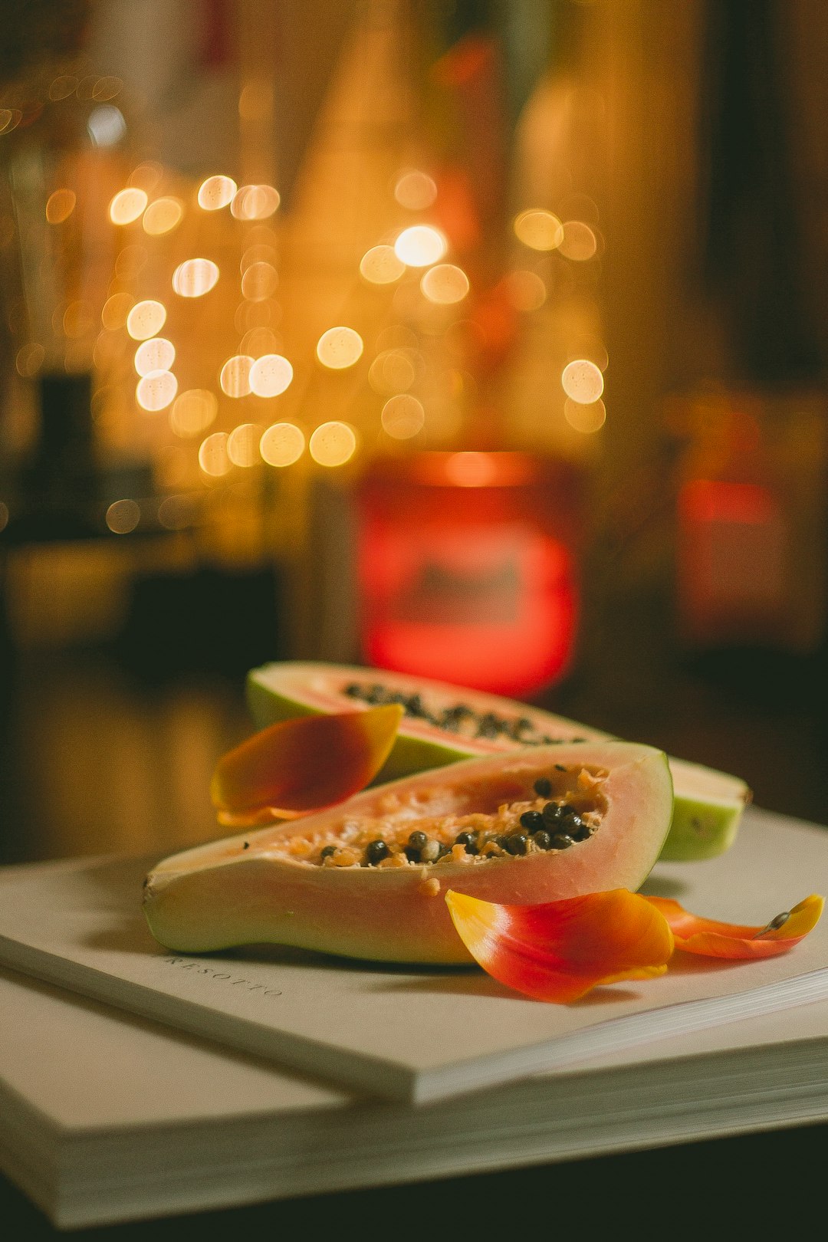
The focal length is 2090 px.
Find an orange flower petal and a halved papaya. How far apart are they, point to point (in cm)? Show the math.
Orange flower petal: at (565, 941), depth ~ 53.2 cm
Halved papaya: at (423, 857), depth ~ 56.5 cm
Difference across the image ~ 4.0 cm
Depth difference = 56.5 - 53.2 = 3.3 cm
Distance = sqrt(difference across the image**2 + depth difference**2) = sqrt(4.0**2 + 3.3**2) = 5.2 cm
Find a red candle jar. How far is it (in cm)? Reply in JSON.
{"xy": [469, 566], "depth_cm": 96.1}
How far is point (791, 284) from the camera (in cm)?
117.4
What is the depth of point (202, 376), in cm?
117.4
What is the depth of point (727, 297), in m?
1.232
